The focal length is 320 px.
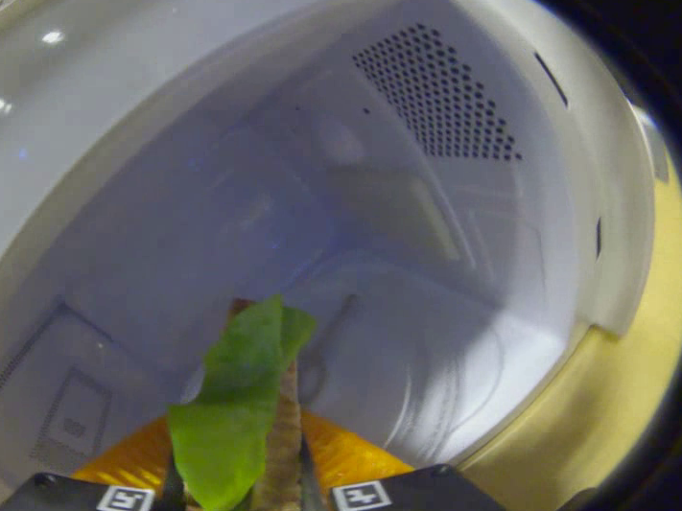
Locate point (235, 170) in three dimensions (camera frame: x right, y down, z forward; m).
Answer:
(-0.091, -0.090, 0.259)

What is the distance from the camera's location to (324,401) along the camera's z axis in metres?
0.176

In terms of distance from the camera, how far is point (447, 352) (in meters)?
0.171

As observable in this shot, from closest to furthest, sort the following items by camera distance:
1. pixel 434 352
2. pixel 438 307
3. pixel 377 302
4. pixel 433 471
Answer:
pixel 433 471 → pixel 434 352 → pixel 438 307 → pixel 377 302

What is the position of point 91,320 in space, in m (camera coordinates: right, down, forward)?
(-0.224, 0.068, 0.207)

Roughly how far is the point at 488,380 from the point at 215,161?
27.8cm

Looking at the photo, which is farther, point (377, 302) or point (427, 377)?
point (377, 302)

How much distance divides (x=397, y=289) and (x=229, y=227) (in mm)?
160

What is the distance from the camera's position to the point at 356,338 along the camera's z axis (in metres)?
0.208

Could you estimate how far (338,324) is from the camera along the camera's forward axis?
8.88 inches

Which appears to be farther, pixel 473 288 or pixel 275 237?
pixel 275 237

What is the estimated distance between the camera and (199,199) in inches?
9.78

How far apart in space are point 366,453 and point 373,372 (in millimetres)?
93

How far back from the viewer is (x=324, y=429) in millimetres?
109

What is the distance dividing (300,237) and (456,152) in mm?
205

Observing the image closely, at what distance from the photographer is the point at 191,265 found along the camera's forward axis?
0.834 ft

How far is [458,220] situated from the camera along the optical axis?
149mm
